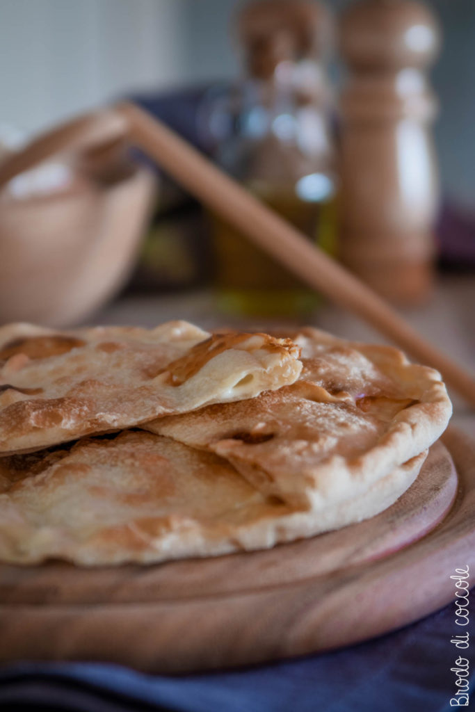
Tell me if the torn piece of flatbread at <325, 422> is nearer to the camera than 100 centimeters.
yes
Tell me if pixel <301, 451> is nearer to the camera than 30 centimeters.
no
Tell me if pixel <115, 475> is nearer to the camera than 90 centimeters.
yes
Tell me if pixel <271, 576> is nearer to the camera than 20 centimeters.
no
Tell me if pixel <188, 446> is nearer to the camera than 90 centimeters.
yes
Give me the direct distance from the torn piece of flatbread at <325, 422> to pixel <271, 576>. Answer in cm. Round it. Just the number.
7
